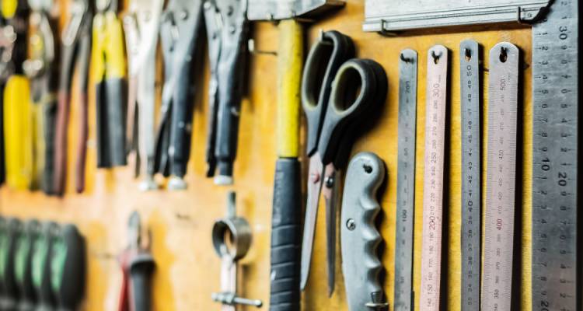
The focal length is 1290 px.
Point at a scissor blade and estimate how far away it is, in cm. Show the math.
Location: (311, 214)
Edge pixels: (303, 289), (317, 154)
Span in pixels = √((317 − 303)² + (289 − 154)²) = 136 px
Real span ≈ 11.3 cm
Depth = focal length × real span ÷ span in pixels = 1290 × 11.3 ÷ 136 = 107.2 cm
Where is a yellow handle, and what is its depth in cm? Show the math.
Location: (288, 86)
Edge pixels: (287, 156), (291, 19)
Span in pixels = √((291 − 287)² + (156 − 19)²) = 137 px
Real span ≈ 11.6 cm
Depth = focal length × real span ÷ span in pixels = 1290 × 11.6 ÷ 137 = 109.2 cm
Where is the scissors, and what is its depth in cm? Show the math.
Location: (333, 129)
Edge pixels: (303, 288), (345, 36)
Span in pixels = √((345 − 303)² + (288 − 36)²) = 255 px
Real span ≈ 21.0 cm
Depth = focal length × real span ÷ span in pixels = 1290 × 21.0 ÷ 255 = 106.2 cm
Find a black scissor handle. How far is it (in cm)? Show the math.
Location: (322, 80)
Edge pixels: (308, 155), (334, 30)
Span in pixels = √((334 − 308)² + (155 − 30)²) = 128 px
Real span ≈ 10.6 cm
Depth = focal length × real span ÷ span in pixels = 1290 × 10.6 ÷ 128 = 106.8 cm
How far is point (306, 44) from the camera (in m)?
1.105
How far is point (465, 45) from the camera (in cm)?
99.9
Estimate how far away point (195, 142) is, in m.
1.219
